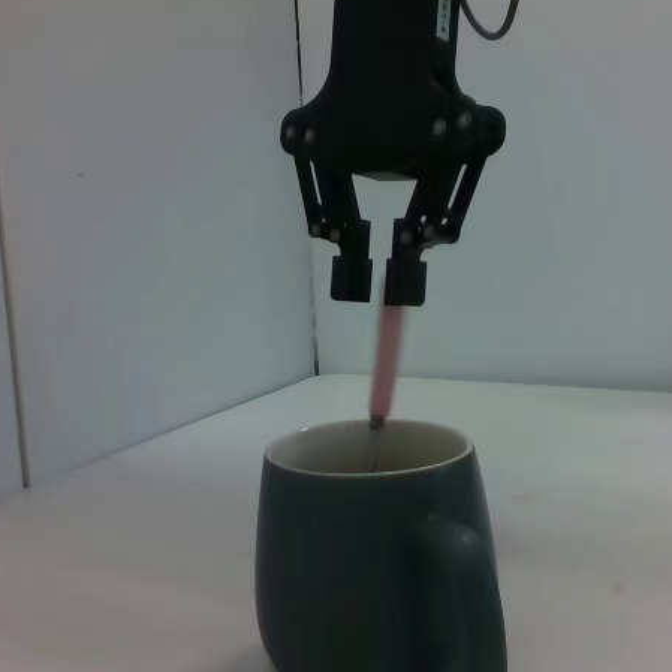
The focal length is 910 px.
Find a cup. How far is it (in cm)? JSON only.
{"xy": [377, 578], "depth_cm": 28.8}
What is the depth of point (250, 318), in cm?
85.3
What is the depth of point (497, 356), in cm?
85.9
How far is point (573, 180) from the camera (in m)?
0.798
